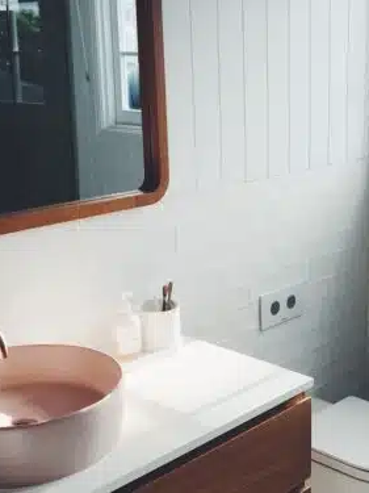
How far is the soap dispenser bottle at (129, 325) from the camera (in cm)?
181.2
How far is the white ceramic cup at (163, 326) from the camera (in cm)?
183.6
